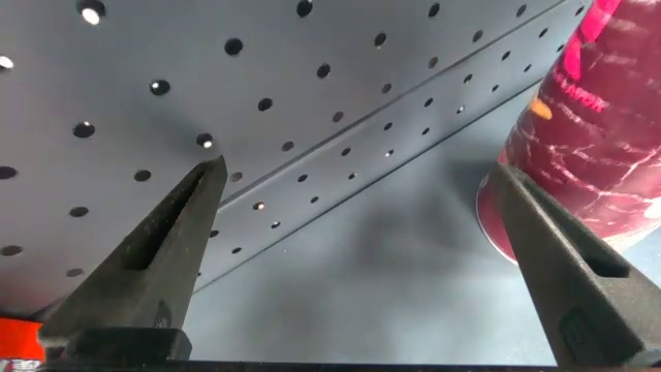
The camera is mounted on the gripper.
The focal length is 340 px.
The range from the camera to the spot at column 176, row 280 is 9.0 centimeters.
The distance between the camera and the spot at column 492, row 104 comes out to 20.9 centimeters.
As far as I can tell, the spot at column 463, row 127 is 21.2 centimeters from the camera.
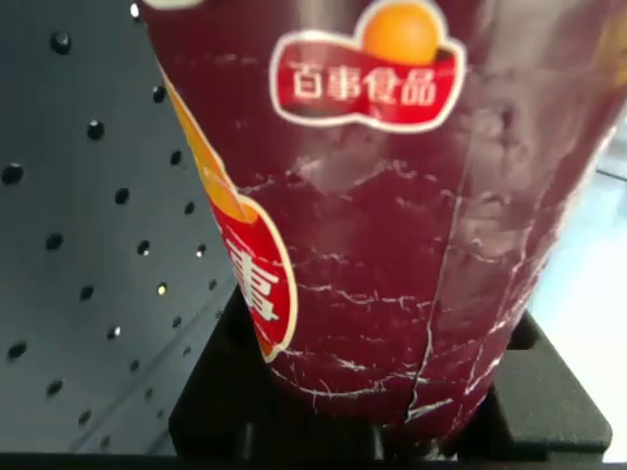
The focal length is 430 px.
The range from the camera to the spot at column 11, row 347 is 12.9 centimeters.
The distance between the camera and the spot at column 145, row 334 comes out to 17.7 centimeters.
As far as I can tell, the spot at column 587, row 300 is 31.2 centimeters from the camera.
